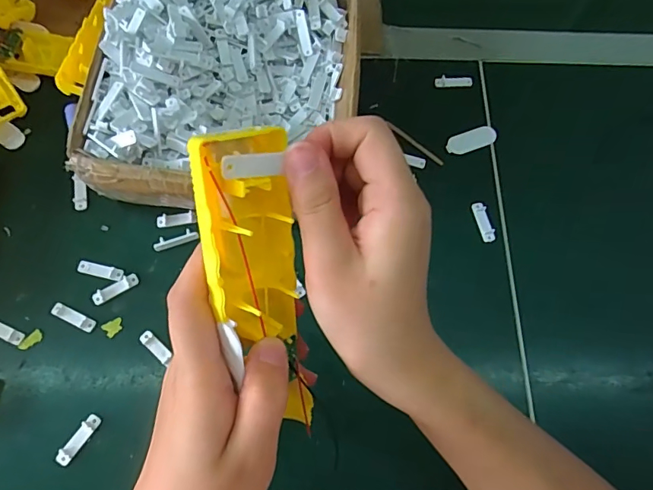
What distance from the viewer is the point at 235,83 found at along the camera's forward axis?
1.303 ft

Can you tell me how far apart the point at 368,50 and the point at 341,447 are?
376mm

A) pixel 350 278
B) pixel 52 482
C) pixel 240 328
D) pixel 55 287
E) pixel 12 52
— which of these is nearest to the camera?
pixel 350 278

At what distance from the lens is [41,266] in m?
0.386

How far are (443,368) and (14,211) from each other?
390 mm

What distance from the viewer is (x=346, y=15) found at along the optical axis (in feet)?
1.339

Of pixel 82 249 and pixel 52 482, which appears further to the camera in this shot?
pixel 82 249

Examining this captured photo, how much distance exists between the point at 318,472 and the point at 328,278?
24.8 centimetres

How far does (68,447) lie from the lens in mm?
335

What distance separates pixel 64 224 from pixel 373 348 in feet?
1.071

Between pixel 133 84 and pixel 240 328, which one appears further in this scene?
pixel 133 84

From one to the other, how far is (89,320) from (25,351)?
0.053m

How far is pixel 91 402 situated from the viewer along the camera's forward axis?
345 millimetres

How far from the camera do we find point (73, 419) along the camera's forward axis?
34.1 cm

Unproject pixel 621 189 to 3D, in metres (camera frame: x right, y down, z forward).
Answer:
(0.291, -0.054, 0.454)

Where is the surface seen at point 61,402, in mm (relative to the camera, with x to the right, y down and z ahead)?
(-200, 119, 347)

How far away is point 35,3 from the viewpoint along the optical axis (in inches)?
17.38

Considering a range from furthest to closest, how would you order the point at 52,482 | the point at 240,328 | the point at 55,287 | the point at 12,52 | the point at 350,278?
the point at 12,52 > the point at 55,287 > the point at 52,482 > the point at 240,328 > the point at 350,278

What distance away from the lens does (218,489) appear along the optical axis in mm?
187

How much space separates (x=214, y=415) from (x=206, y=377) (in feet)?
0.052

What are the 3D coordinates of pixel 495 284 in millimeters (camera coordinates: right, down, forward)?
(143, 34, 391)

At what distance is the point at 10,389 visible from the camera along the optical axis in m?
0.356

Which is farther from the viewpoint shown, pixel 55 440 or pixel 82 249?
pixel 82 249
